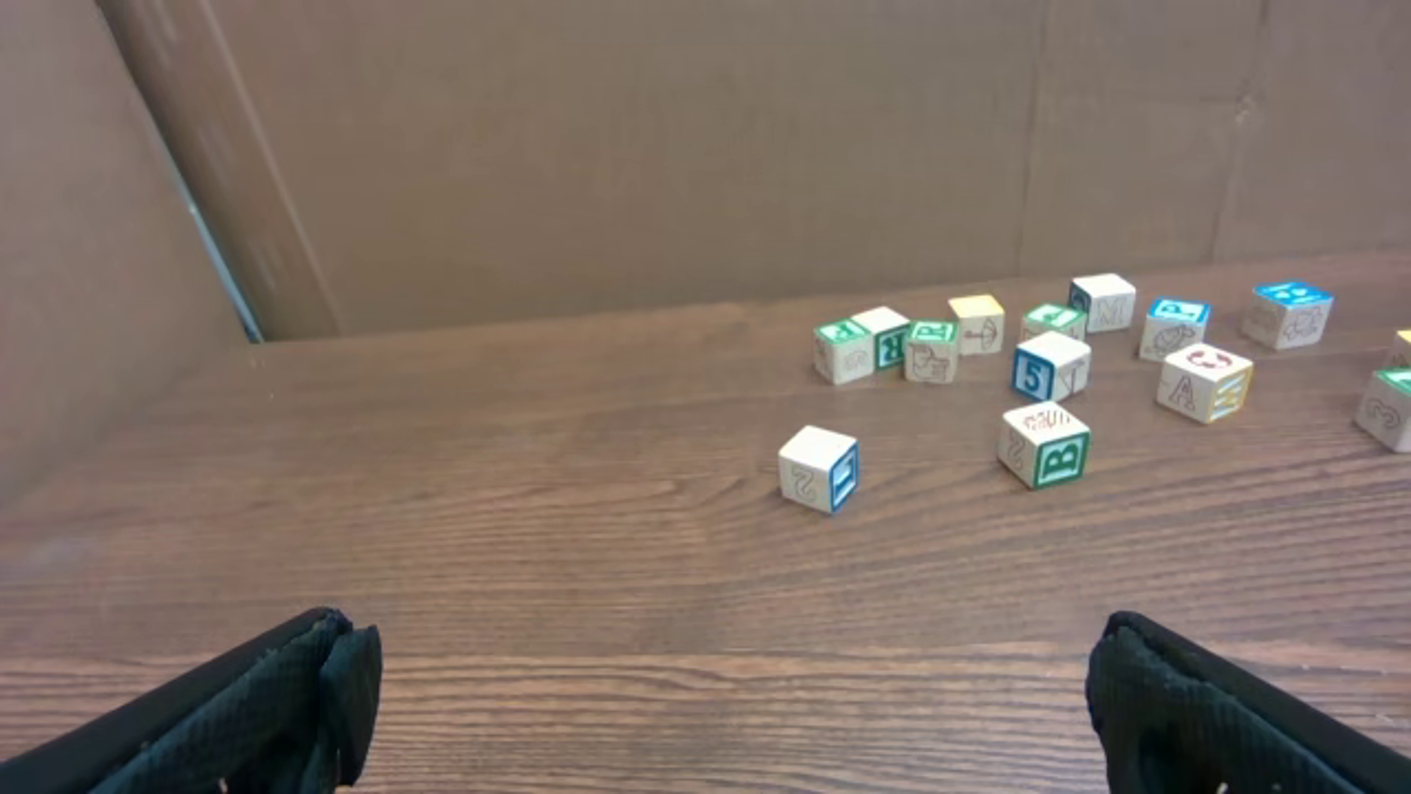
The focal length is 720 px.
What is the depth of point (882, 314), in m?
0.49
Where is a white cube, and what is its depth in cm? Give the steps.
Location: (1286, 318)
Endpoints: (1276, 346), (1299, 282)
Size in the image = √((1299 - 1276)² + (346 - 282)²) = 68 px
Actual size ≈ 4.2 cm
Depth = focal length × actual size / size in the image = 720 × 4.2 / 68 = 44.5 cm
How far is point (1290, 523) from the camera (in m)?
0.32
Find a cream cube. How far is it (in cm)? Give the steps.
Location: (1207, 376)
Endpoints: (1191, 415), (1216, 350)
Size in the image = √((1216 - 1191)² + (415 - 350)²) = 70 px
Actual size ≈ 3.9 cm
Depth = focal length × actual size / size in the image = 720 × 3.9 / 70 = 40.1 cm
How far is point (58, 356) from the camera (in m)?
0.57
